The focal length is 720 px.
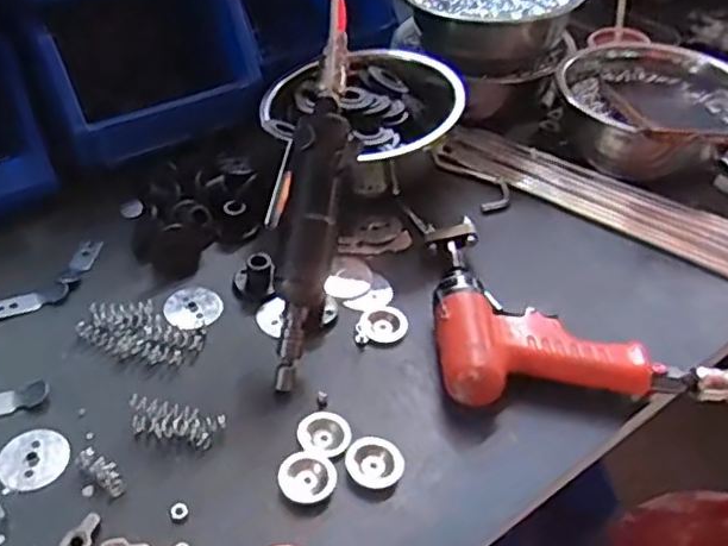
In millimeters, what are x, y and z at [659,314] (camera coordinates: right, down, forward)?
(233, 33, 606)

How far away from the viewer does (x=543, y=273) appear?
65.2 cm

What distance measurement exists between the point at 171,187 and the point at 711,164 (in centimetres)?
52.8

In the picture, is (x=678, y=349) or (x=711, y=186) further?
(x=711, y=186)

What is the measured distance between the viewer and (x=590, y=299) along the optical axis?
63.5cm

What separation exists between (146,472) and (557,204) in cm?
45.1

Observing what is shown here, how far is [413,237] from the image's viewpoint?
0.652 m

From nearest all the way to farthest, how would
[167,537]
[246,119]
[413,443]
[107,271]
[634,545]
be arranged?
[167,537] → [413,443] → [107,271] → [246,119] → [634,545]

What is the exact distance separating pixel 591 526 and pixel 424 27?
0.651 metres

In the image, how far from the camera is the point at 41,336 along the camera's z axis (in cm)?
53.4

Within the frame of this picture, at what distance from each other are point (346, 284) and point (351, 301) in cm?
2.2

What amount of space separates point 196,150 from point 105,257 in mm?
137

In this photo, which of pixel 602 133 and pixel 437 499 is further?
pixel 602 133

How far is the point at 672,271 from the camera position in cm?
63.8

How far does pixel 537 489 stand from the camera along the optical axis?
48.5 centimetres

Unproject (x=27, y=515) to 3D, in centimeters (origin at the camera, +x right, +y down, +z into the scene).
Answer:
(-21.0, 15.2, 42.9)

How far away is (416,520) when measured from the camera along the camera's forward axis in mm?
458

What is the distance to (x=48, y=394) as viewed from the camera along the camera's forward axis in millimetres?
497

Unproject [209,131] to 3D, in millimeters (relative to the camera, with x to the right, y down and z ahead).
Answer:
(-148, -135, 676)

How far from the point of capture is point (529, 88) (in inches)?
30.86

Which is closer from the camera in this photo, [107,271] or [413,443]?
[413,443]

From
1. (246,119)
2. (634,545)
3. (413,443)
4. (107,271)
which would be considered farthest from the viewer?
(634,545)

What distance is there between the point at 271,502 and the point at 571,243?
35.3cm
